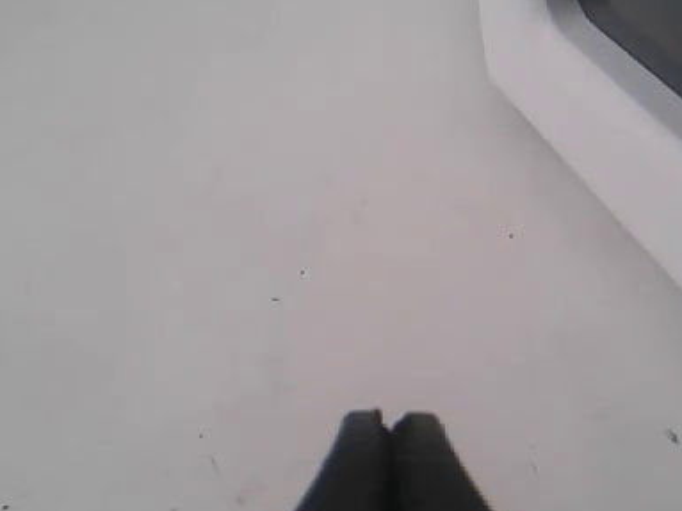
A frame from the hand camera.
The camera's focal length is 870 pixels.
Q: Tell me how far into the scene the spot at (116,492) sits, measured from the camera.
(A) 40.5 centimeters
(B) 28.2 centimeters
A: B
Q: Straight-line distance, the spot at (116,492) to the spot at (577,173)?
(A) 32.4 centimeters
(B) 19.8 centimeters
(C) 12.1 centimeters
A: B
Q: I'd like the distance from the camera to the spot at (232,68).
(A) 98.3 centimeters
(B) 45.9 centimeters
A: B
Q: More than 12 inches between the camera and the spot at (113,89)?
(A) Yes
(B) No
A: A
